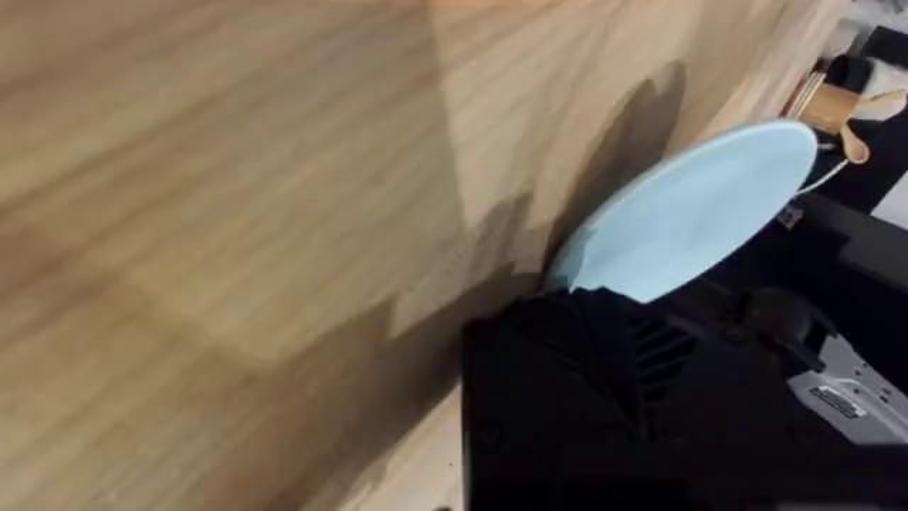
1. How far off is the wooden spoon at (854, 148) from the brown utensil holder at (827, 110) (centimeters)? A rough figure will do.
7 cm
